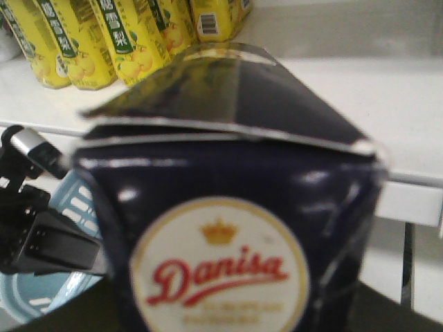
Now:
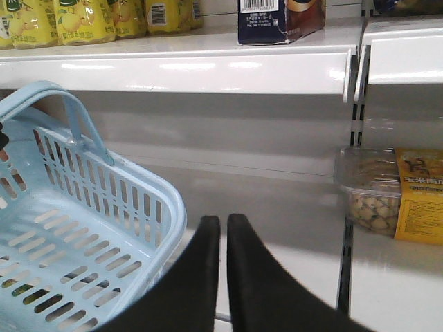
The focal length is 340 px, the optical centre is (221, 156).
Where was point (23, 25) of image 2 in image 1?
[83, 72]
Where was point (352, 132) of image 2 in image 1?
hidden
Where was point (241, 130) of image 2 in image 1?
hidden
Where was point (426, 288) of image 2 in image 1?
out of view
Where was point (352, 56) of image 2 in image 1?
out of view
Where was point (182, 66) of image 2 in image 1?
hidden
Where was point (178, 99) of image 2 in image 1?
hidden
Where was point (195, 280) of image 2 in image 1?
on the gripper
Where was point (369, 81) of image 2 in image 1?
out of view
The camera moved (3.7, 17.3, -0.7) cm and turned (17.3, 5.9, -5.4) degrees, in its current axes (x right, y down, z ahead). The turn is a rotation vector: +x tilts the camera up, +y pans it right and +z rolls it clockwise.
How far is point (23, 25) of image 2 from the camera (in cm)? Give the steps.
Same point in image 1: (83, 72)
Lens distortion: small
Corrected for the turn = (83, 72) rotated by (-17.3, -5.9, 5.4) degrees = (50, 160)
Shift in y = 160 − 25 = 135 px
Pixels from centre = 160 − 156 = 4 px
Depth = (focal length × move down − pixels from centre × move ahead) / shift = (340 × 17.3 − 4 × (-0.7)) / 135 = (5882 − (-2.8)) / 135 = 5884.8 / 135 = 43.6 cm
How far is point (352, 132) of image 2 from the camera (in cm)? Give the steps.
Same point in image 1: hidden, so can't triangulate
Estimated depth ≈ 59.7 cm
